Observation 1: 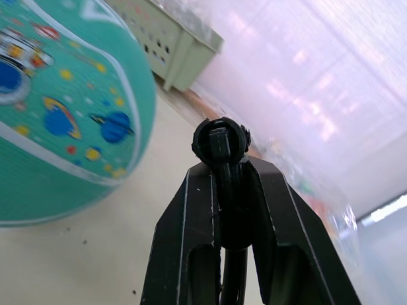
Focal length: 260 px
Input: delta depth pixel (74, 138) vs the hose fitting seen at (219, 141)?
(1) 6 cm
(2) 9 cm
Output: (1)
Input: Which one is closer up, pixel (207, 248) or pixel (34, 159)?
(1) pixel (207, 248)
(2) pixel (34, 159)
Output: (1)
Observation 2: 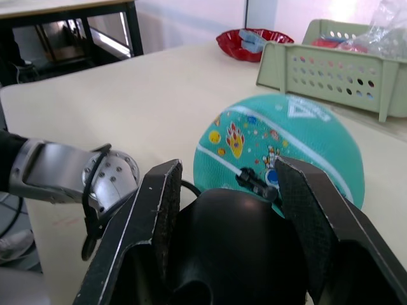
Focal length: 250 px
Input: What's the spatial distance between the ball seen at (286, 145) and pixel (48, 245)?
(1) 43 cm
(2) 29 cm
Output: (2)
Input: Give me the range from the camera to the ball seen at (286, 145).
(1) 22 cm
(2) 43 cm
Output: (1)
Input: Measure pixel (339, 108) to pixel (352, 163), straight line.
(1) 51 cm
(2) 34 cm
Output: (2)
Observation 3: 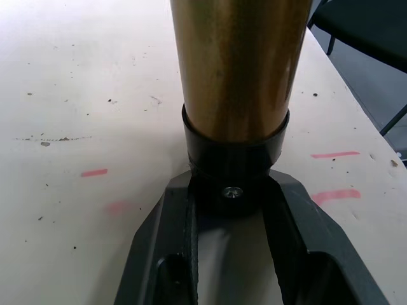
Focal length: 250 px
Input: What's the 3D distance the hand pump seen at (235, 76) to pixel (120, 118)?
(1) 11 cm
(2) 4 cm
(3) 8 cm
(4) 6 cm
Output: (3)
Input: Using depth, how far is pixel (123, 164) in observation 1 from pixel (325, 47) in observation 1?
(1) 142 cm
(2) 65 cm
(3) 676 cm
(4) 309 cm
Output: (2)
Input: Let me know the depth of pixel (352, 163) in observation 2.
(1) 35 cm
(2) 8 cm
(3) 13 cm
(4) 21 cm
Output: (4)
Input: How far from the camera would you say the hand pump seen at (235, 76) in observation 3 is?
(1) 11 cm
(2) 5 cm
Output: (2)
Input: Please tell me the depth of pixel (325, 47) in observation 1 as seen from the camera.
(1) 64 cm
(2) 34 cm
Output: (1)
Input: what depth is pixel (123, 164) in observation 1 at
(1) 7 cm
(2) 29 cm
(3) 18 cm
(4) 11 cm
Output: (3)
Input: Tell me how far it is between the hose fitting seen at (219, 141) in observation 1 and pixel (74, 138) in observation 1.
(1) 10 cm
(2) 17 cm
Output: (1)
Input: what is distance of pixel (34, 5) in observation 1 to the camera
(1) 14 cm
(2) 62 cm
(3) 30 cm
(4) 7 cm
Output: (1)
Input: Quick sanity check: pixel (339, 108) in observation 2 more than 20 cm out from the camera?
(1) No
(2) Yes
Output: (2)
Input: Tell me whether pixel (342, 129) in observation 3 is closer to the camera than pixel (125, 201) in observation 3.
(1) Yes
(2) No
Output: (2)
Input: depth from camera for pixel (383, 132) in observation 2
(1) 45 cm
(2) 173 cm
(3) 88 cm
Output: (1)
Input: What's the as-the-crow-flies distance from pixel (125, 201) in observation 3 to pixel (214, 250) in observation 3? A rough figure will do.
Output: 4 cm
